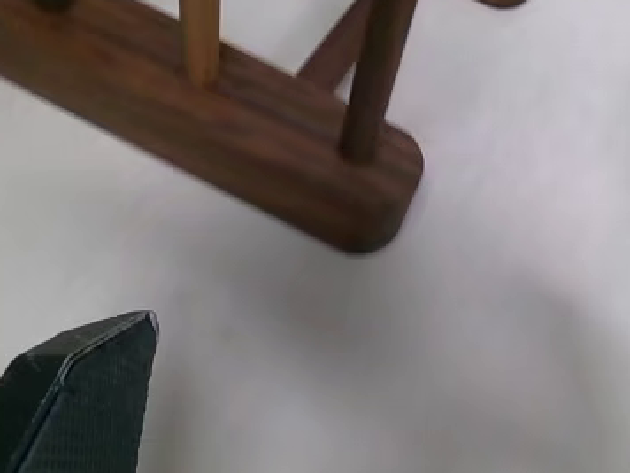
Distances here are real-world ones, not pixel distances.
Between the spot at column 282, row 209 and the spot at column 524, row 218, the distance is 56 millimeters.
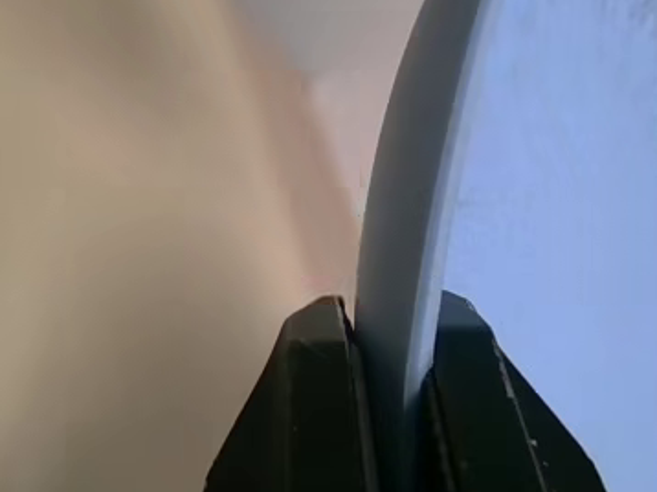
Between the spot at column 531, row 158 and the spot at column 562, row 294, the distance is 29 millimeters.
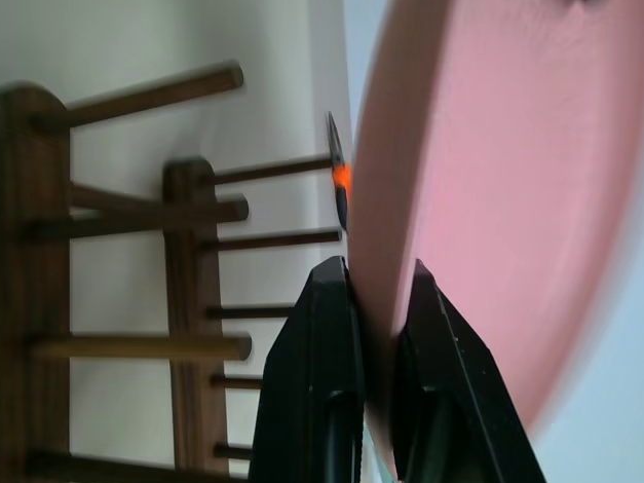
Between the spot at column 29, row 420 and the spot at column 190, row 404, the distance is 91 millimeters.
